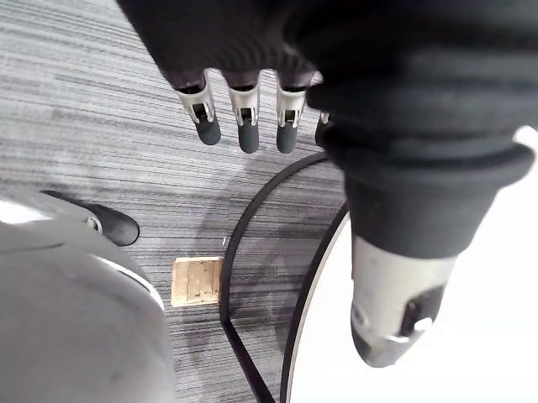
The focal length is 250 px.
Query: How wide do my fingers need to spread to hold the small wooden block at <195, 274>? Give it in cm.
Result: It measures about 10.0 cm.
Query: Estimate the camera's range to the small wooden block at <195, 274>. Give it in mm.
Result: Around 561 mm.
